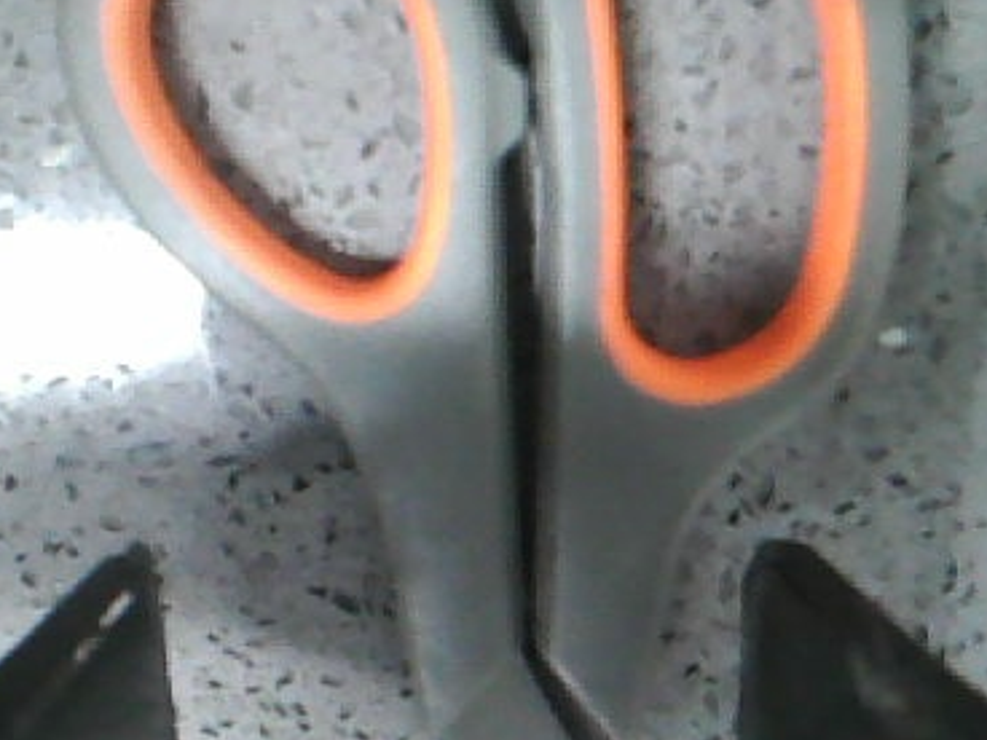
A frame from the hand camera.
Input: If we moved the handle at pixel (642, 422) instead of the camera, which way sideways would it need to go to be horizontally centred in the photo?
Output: Left.
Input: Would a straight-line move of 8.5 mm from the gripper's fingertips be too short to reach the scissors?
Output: Yes.
